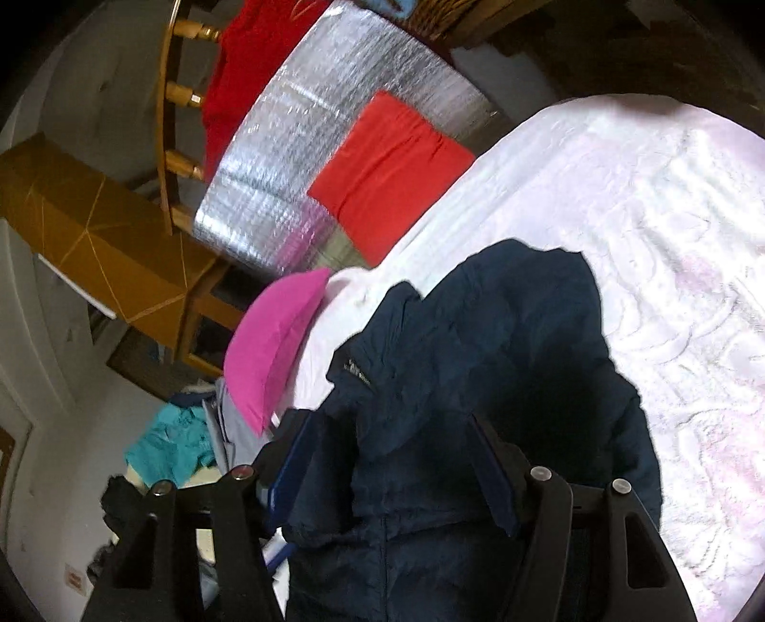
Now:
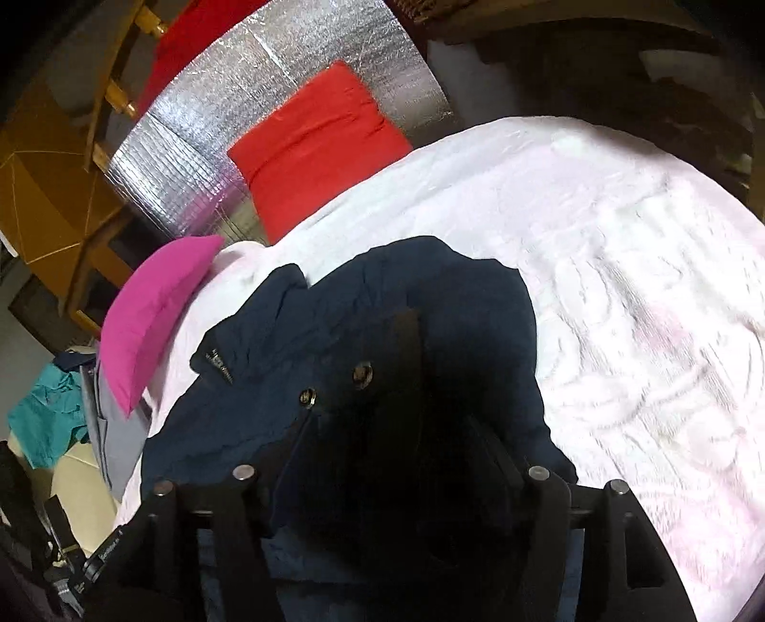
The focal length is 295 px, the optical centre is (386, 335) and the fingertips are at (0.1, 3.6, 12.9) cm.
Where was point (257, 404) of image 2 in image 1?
[398, 394]
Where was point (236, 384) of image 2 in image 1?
[374, 385]
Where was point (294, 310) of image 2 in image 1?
[416, 317]
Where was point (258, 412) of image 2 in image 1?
[399, 400]
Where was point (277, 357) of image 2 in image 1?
[408, 355]
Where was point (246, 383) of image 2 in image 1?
[383, 381]
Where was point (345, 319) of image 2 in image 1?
[459, 315]
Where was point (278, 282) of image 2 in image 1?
[396, 297]
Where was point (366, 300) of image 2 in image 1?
[471, 298]
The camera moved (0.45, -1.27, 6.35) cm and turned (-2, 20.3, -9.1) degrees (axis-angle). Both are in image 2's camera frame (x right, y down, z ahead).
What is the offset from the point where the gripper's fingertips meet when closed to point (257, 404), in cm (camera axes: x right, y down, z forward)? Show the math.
Match in image 1: (398, 394)
Lens distortion: too large to triangulate
Depth by eye ≈ 23.3 cm
Right of the camera ≈ -11.2 cm
Down from the camera ≈ 6.0 cm
From the fingertips = (right, down, depth) - fingertips = (-11.2, 6.0, 23.3) - (0.1, 3.6, 12.9) = (-11.3, 2.4, 10.4) cm
Between the fingers? no
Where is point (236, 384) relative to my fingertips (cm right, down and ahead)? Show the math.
Match in image 1: (374, 385)
Lens distortion: too large to triangulate
Depth by eye ≈ 26.5 cm
Right of the camera ≈ -15.1 cm
Down from the camera ≈ 4.9 cm
From the fingertips = (right, down, depth) - fingertips = (-15.1, 4.9, 26.5) - (0.1, 3.6, 12.9) = (-15.2, 1.3, 13.6) cm
Between the fingers? no
